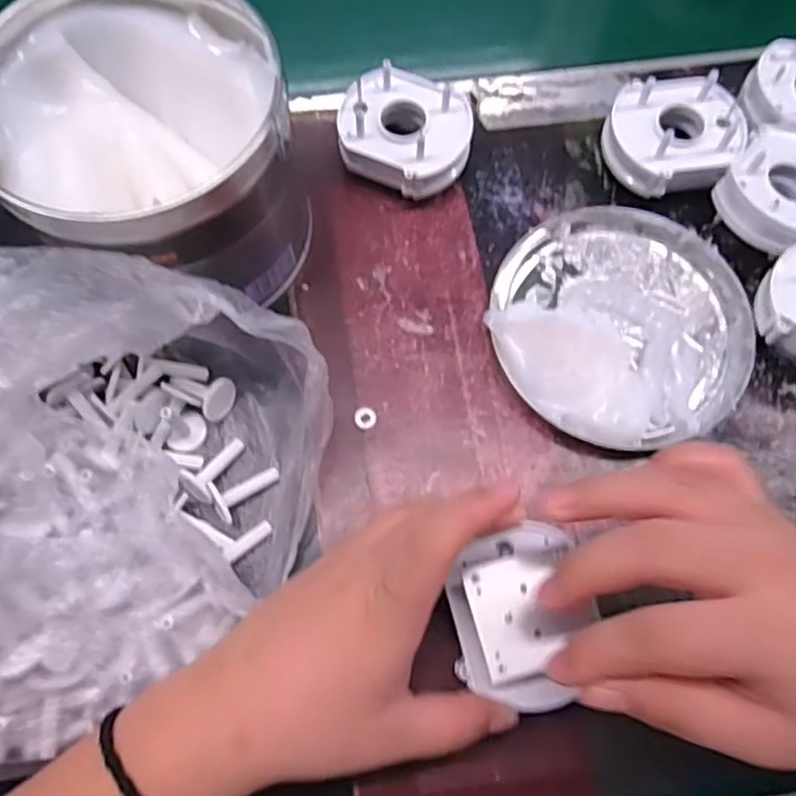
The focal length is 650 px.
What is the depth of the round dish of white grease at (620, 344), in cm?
32.5
